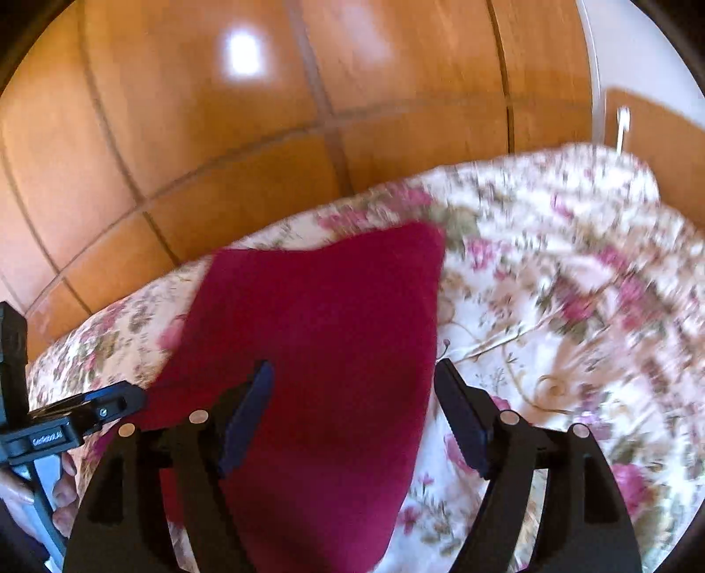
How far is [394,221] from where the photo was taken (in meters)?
0.37

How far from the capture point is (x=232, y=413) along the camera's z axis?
0.262ft

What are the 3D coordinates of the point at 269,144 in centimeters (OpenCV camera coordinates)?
(-14.6, -26.4, 40.9)

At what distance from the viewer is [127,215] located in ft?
1.32

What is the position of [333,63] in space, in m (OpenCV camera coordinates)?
(-0.032, -0.391, 0.332)

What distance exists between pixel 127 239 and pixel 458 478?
0.68 metres

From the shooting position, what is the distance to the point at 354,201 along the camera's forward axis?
42.6cm

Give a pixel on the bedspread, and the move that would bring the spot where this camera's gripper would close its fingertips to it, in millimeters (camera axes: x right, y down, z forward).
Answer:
[573,309], offset (211, -23, 66)

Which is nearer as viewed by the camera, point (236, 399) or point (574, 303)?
point (236, 399)

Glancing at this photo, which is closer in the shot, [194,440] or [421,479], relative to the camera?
[194,440]

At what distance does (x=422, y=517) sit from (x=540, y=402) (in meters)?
0.11

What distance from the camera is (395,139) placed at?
447 mm

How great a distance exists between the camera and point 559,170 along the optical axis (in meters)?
0.38

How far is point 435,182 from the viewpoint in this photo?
1.372 ft

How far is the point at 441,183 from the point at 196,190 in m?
0.44

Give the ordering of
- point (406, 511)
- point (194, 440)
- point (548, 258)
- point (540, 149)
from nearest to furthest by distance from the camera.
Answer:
point (194, 440) < point (406, 511) < point (548, 258) < point (540, 149)

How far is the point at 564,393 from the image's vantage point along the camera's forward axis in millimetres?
146

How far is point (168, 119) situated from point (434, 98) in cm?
49.2
